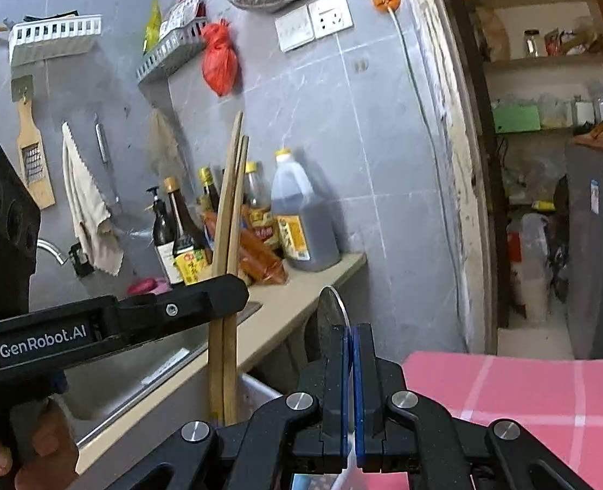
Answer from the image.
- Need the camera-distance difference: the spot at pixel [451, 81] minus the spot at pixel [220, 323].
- 34.7 centimetres
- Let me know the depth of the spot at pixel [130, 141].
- 82.3 centimetres
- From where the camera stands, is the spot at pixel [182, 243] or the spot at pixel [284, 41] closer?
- The spot at pixel [284, 41]
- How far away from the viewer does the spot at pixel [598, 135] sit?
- 70.1 centimetres
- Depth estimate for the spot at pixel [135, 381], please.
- 67.0 centimetres
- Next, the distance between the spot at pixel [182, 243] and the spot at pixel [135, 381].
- 34.8 centimetres
